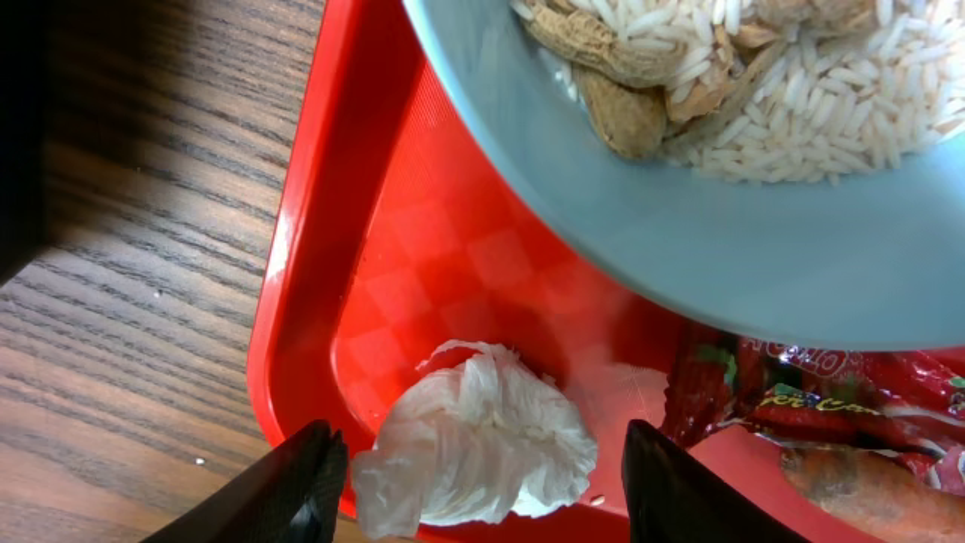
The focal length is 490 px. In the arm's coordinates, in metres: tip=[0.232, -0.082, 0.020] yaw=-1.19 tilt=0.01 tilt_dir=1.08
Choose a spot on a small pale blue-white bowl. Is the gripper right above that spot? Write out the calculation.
Small pale blue-white bowl: at (805, 264)
Going straight down, the gripper lands at: (478, 438)
Offset right in the picture ≈ 0.049 m
Offset up in the picture ≈ 0.042 m
Picture right, in the arm's axes = (cos(yaw), sin(yaw)) = (cos(-1.19), sin(-1.19)) = (0.372, -0.928)
Picture up, in the arm's axes = (-sin(yaw), cos(yaw)) = (0.928, 0.372)
Move = offset right × picture right + offset up × picture up = 0.049 × (0.372, -0.928) + 0.042 × (0.928, 0.372) = (0.057, -0.030) m
Goal = tip + move = (0.232, -0.082) + (0.057, -0.030) = (0.289, -0.112) m
Distance to move = √(0.057² + (-0.030)²) = 0.064 m
Lined up (within 0.02 m)? 0.064 ≥ 0.02, so no
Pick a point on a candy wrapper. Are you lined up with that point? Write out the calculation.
Candy wrapper: at (876, 401)
Going straight down, the gripper lands at: (478, 438)
Offset right in the picture ≈ 0.093 m
Offset up in the picture ≈ -0.003 m
Picture right, in the arm's axes = (cos(yaw), sin(yaw)) = (cos(-1.19), sin(-1.19)) = (0.372, -0.928)
Picture up, in the arm's axes = (-sin(yaw), cos(yaw)) = (0.928, 0.372)
Move = offset right × picture right + offset up × picture up = 0.093 × (0.372, -0.928) + (-0.003) × (0.928, 0.372) = (0.032, -0.087) m
Goal = tip + move = (0.232, -0.082) + (0.032, -0.087) = (0.264, -0.169) m
Distance to move = √(0.032² + (-0.087)²) = 0.093 m
Lined up (within 0.02 m)? 0.093 ≥ 0.02, so no
